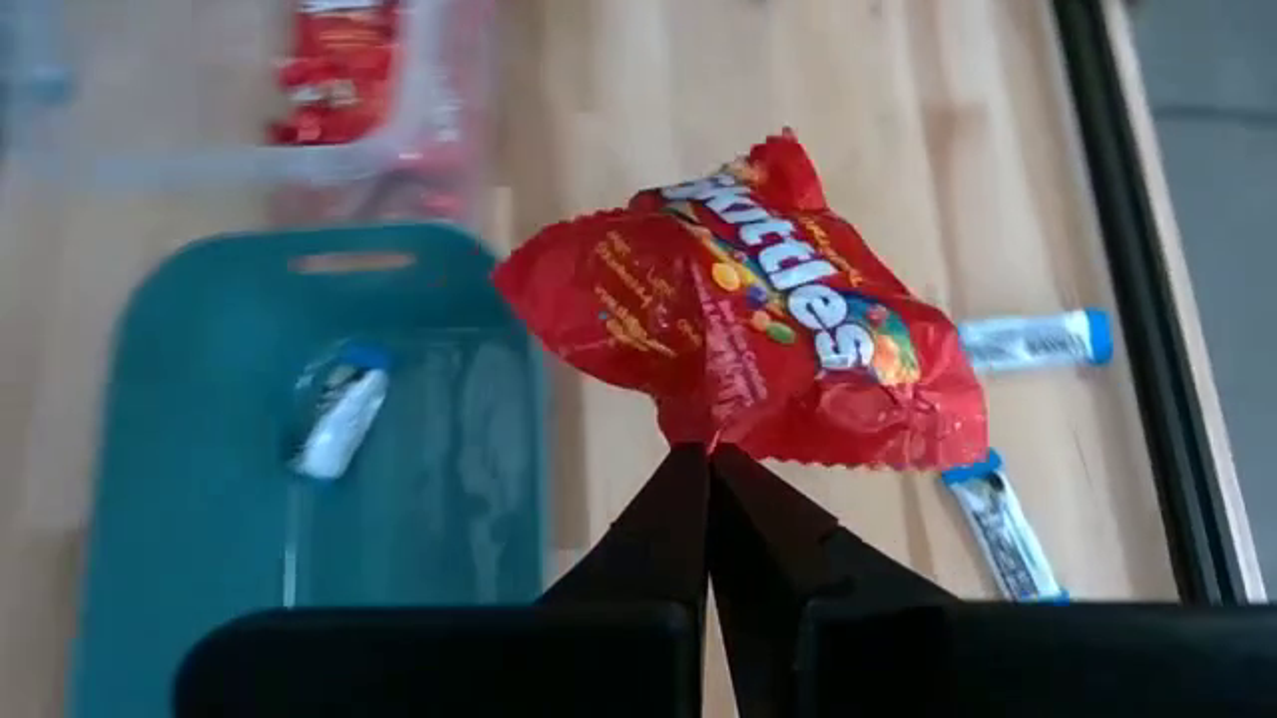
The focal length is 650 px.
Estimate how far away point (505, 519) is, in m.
0.375
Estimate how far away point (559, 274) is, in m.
0.123
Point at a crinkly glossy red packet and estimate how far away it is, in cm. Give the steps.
Location: (711, 296)
Opposite edges: (661, 428), (870, 251)
Size in the image = √((870 − 661)² + (428 − 251)²) = 274 px
Actual size ≈ 5.1 cm
Distance = focal length × actual size ÷ size in the image = 650 × 5.1 ÷ 274 = 12.1 cm
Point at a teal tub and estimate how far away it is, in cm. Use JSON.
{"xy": [228, 539], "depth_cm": 33.9}
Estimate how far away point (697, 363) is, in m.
0.110
